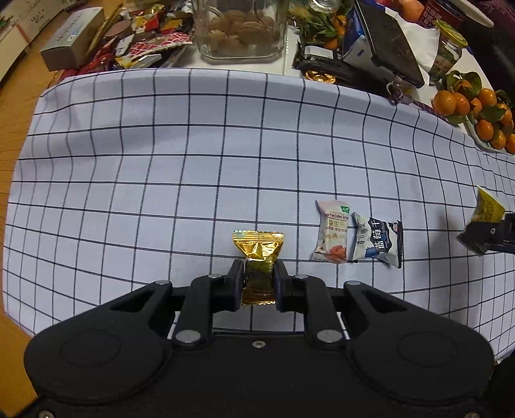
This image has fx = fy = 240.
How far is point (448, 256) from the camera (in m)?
0.23
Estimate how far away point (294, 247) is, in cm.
23.0
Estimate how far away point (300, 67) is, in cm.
26.8
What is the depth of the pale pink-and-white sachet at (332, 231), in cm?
24.0
